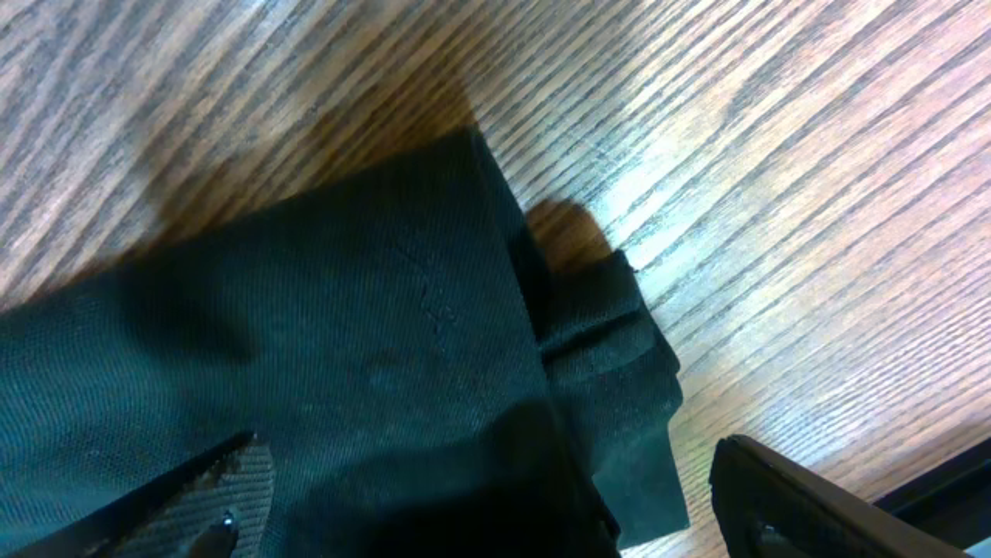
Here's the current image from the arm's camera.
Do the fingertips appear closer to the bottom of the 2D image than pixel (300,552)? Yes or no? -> No.
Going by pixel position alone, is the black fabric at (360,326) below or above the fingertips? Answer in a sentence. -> In the photo, the black fabric at (360,326) is above the fingertips.
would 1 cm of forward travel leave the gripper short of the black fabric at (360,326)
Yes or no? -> yes
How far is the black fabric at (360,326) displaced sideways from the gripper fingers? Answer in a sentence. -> The off-center distance of the black fabric at (360,326) from the gripper centerline is 29 mm to the left.
